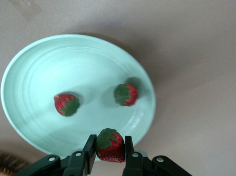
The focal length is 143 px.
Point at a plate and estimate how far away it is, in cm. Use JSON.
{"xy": [33, 70], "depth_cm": 18.4}
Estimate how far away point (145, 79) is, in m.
0.18
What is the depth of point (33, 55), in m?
0.17
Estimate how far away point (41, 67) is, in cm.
18.4
